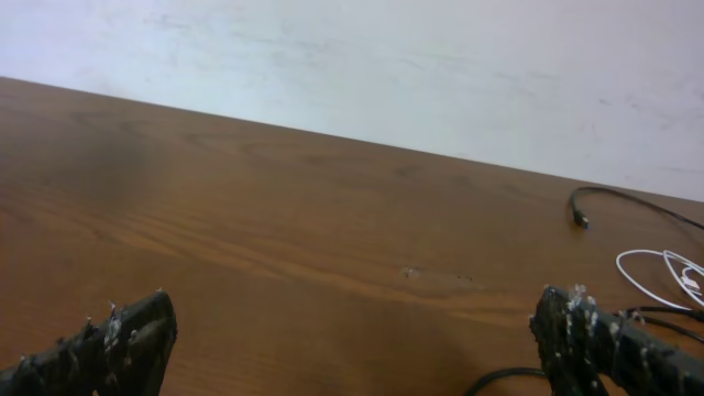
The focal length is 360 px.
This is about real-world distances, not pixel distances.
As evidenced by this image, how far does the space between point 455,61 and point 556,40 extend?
13.9 centimetres

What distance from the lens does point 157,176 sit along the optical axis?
17.82 inches

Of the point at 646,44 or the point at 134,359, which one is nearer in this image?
the point at 134,359

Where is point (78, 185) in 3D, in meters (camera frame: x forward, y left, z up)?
(0.416, 0.317, 0.013)

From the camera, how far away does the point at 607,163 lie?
0.58 metres

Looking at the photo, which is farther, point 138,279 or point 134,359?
point 138,279

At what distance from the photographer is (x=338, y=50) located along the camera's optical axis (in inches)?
21.95

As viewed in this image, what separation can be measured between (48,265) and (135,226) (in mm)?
78

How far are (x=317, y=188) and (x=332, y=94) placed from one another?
19.9 centimetres

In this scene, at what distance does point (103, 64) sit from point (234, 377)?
0.64 meters

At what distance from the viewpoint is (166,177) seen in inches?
17.82

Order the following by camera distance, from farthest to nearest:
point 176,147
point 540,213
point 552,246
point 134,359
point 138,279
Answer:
point 176,147
point 540,213
point 552,246
point 138,279
point 134,359

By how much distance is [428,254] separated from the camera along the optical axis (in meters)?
0.39

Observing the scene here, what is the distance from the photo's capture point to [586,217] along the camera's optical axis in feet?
1.62

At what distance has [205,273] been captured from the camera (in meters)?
0.33

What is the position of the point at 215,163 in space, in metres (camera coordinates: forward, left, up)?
(0.497, 0.186, 0.046)

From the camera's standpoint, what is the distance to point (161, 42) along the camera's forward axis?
0.60 metres

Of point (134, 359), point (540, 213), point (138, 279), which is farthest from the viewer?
point (540, 213)

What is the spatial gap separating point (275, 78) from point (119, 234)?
0.35 meters

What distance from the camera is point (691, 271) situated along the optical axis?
414mm

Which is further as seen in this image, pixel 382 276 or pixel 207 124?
pixel 207 124

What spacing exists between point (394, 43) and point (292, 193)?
11.04 inches

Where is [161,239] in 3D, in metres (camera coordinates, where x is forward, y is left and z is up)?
(0.357, 0.188, -0.043)
